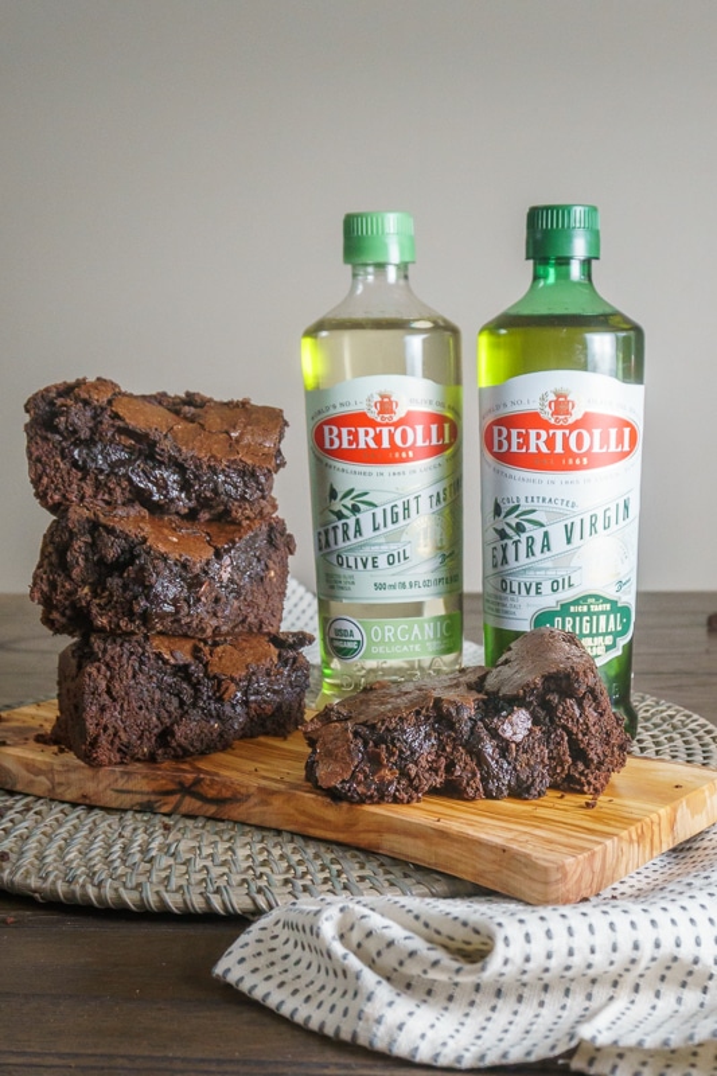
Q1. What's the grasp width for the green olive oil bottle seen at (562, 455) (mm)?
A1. 74 millimeters

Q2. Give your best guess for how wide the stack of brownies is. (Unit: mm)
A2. 117 millimeters

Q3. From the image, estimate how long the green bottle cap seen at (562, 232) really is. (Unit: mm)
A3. 33 millimeters

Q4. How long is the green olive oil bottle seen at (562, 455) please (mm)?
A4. 249 millimeters

